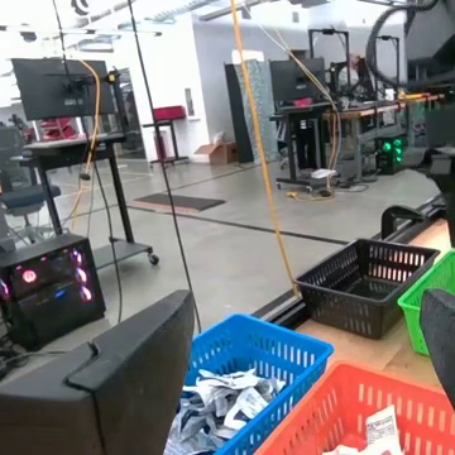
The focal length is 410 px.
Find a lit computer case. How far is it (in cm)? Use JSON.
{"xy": [47, 285], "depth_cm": 190.1}
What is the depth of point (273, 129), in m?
4.45
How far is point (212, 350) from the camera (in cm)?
35.6
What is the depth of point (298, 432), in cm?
25.7
